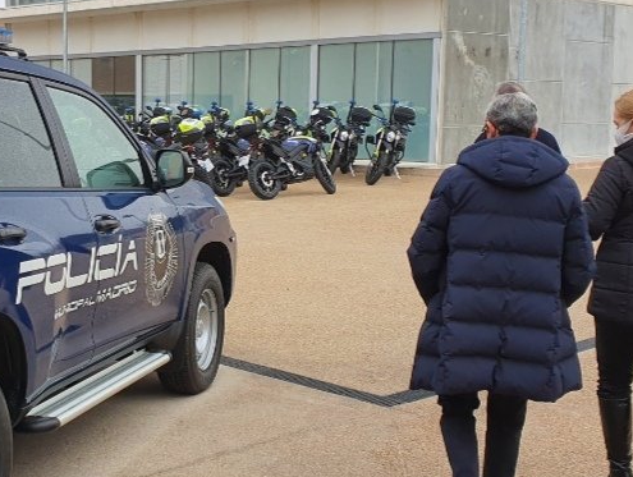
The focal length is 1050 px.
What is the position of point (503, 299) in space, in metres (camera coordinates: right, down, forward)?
(0.65, 0.22, 3.80)

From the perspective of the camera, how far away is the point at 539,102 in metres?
23.5

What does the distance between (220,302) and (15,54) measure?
2.13 metres

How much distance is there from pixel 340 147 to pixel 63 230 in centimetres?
1545

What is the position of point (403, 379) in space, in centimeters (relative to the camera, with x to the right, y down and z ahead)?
(52, 86, 656)

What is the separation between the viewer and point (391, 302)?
9.02 metres

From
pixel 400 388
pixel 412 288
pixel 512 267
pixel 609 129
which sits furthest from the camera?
pixel 609 129

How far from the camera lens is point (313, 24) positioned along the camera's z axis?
24.1 metres

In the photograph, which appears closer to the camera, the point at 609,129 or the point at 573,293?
the point at 573,293

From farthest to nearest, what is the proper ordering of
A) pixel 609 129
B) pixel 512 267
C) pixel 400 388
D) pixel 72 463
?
pixel 609 129
pixel 400 388
pixel 72 463
pixel 512 267

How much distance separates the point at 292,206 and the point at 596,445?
34.9 ft

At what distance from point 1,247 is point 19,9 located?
96.3 ft

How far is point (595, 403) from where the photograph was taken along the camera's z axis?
6.13m

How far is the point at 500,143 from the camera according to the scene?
382cm

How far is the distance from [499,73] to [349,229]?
35.5 ft

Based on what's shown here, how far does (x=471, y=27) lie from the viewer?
73.6 feet

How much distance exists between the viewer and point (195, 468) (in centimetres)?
474

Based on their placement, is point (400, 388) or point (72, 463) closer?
point (72, 463)

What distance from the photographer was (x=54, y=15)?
3056cm

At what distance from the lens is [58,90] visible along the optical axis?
4.69 m

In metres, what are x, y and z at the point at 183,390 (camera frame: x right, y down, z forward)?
(-0.75, 0.86, 5.85)

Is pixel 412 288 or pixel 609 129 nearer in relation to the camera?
pixel 412 288

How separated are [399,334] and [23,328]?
4.44m
